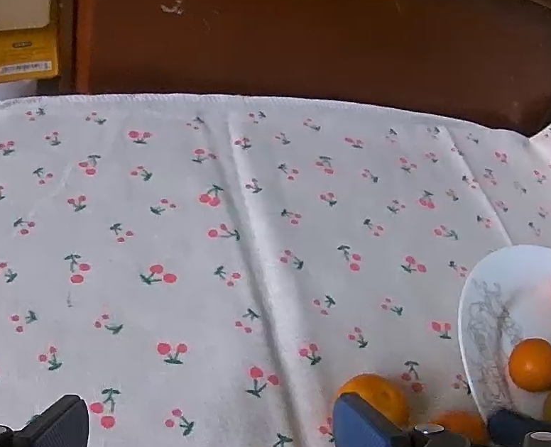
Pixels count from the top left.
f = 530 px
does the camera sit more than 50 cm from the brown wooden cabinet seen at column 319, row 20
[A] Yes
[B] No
B
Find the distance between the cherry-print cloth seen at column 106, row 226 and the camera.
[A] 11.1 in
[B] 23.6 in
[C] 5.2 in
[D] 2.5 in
A
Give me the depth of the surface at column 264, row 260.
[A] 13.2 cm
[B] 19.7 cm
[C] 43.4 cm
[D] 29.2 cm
D
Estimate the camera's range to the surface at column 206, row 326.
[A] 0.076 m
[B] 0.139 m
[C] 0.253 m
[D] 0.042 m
C
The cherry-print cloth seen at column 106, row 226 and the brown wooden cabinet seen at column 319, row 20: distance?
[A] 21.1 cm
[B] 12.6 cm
A
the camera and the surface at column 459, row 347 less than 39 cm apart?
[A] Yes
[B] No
A
